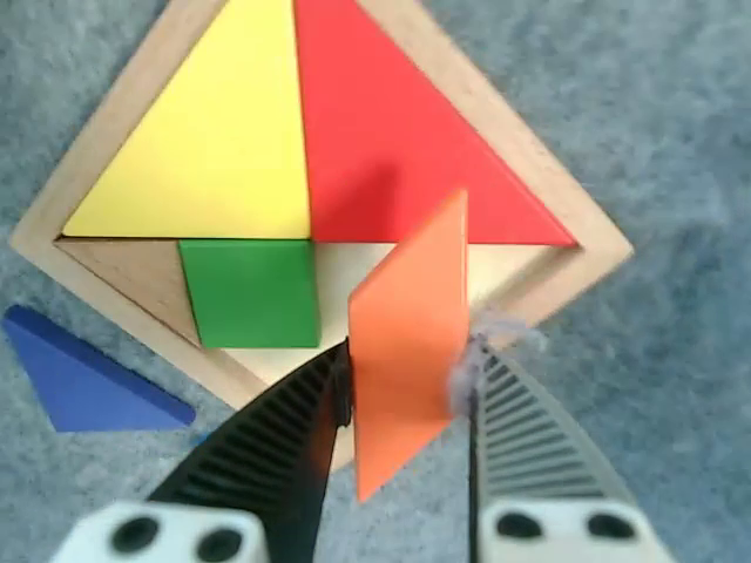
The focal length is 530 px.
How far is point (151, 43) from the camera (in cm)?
12.3
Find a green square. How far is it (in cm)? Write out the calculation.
Location: (249, 294)
Opposite edges: (188, 293), (316, 293)
Size in pixels = 316 - 188 = 128 px
Actual size ≈ 3.6 cm
Distance = focal length × actual size / size in pixels = 530 × 3.6 / 128 = 14.9 cm
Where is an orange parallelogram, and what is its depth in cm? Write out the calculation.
Location: (410, 340)
Opposite edges: (349, 346), (465, 344)
Size in pixels = √((465 - 349)² + (346 - 344)²) = 116 px
Actual size ≈ 2.5 cm
Distance = focal length × actual size / size in pixels = 530 × 2.5 / 116 = 11.4 cm
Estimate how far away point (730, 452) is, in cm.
17.8
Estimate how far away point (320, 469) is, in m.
0.107
